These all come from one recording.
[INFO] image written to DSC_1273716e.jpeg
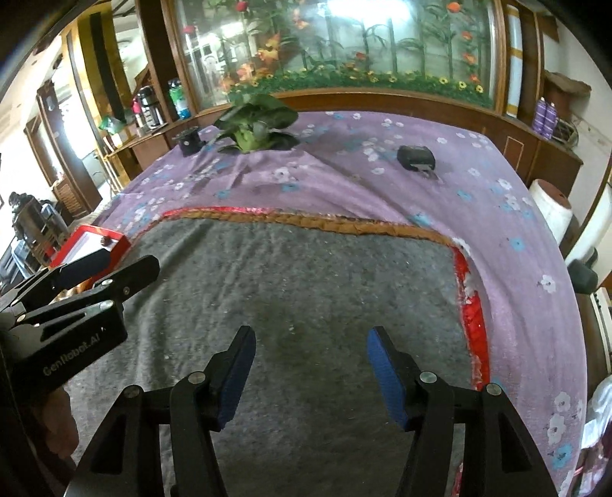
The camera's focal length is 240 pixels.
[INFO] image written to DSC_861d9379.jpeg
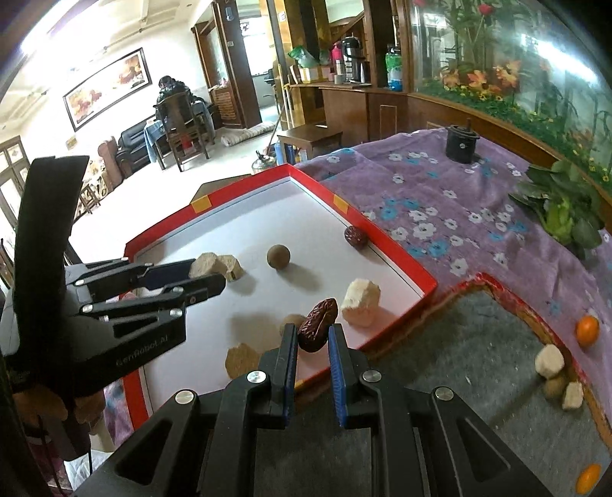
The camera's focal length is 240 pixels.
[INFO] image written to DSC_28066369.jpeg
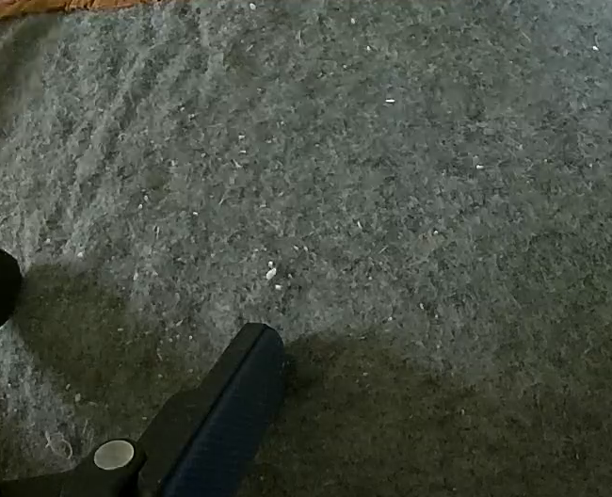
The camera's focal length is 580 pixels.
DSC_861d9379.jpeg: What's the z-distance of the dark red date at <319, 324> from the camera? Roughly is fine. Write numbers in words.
one hundred twenty-four millimetres
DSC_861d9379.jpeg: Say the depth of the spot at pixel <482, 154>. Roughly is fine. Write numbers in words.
three hundred fifty-four millimetres
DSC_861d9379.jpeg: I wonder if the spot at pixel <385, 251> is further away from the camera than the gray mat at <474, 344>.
yes
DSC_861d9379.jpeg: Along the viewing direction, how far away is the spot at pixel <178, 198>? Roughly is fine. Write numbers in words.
one thousand nine hundred thirty-nine millimetres
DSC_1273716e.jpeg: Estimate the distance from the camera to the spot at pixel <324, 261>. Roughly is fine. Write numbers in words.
two hundred one millimetres
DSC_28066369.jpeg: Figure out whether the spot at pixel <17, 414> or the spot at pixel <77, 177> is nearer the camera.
the spot at pixel <17, 414>
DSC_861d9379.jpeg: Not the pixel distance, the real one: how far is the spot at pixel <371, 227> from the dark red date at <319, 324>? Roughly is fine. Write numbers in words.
one hundred twenty-six millimetres
